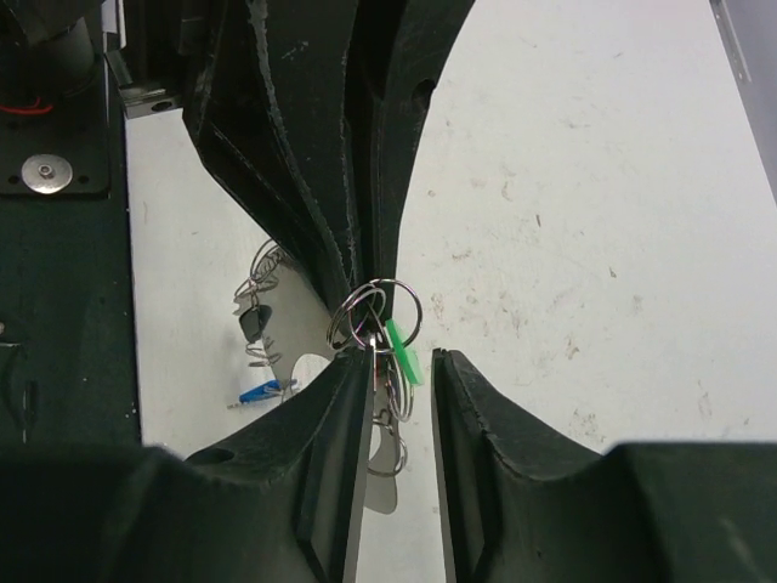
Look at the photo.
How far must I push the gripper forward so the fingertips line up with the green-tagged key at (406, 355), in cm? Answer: 0.6
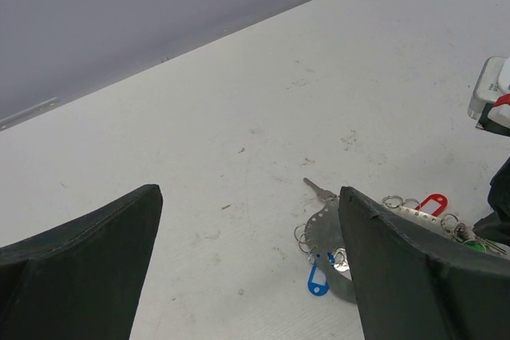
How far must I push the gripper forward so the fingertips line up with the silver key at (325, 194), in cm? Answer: 15.5
